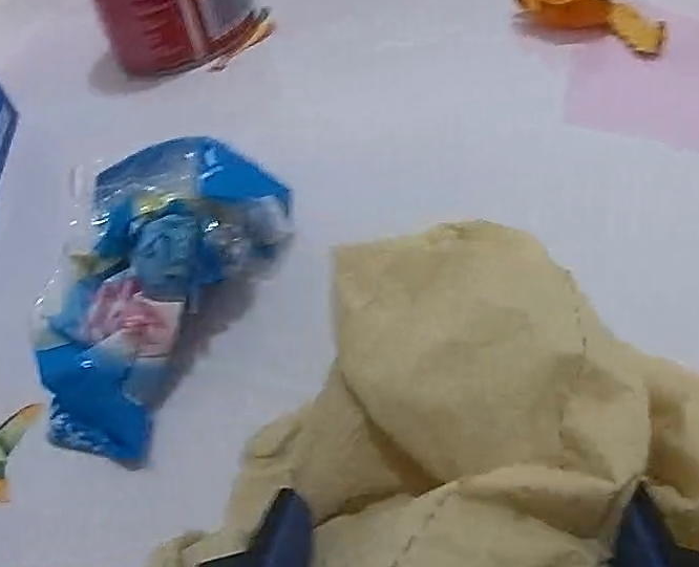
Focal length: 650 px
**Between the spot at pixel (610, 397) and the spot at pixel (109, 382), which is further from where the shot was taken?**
spot at pixel (109, 382)

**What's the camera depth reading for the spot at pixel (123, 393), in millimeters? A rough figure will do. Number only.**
141

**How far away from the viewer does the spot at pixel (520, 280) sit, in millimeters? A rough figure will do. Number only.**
111

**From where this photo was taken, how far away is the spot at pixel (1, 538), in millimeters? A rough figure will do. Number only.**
135

